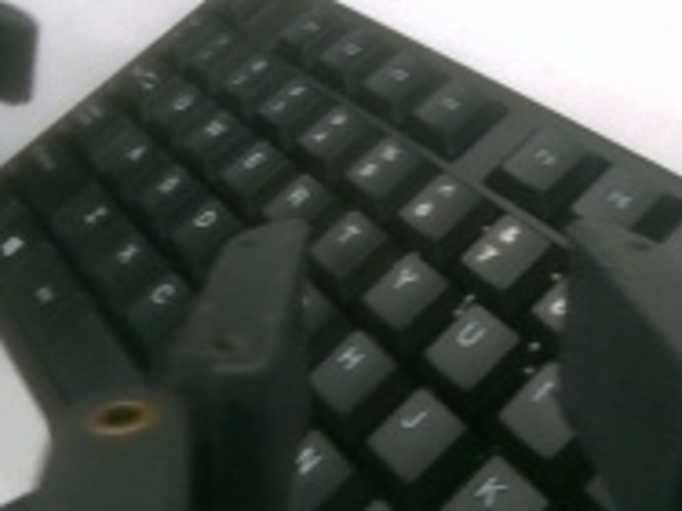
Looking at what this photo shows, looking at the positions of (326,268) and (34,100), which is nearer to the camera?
(326,268)

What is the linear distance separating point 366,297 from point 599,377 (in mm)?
76

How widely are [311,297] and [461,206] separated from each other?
3.7cm

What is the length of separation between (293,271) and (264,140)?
12.0 centimetres

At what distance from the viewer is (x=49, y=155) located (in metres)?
0.23

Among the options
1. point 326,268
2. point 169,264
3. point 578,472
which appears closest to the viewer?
point 578,472

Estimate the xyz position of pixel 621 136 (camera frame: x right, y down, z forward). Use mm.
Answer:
(67, -28, 185)

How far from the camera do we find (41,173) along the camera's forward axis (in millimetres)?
226

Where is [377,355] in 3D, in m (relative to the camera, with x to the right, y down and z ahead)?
(0.007, 0.019, 0.154)

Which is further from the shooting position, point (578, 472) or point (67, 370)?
point (67, 370)

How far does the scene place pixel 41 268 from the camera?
20.4cm

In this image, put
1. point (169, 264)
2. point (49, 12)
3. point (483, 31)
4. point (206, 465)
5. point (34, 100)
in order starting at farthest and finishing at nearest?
1. point (49, 12)
2. point (34, 100)
3. point (483, 31)
4. point (169, 264)
5. point (206, 465)

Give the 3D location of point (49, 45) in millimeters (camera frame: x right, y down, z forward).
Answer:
(-108, -78, 294)

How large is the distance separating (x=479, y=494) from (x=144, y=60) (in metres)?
0.17

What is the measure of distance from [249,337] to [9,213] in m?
0.17

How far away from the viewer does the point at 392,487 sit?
0.14m

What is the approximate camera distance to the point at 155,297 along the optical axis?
18.4cm

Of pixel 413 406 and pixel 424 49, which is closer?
pixel 413 406

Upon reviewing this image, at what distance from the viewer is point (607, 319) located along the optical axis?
0.09 meters

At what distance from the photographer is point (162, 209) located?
19.9cm

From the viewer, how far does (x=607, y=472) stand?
0.294 feet

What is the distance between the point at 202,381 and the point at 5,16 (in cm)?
15.8

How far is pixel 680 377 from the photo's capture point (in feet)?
0.23
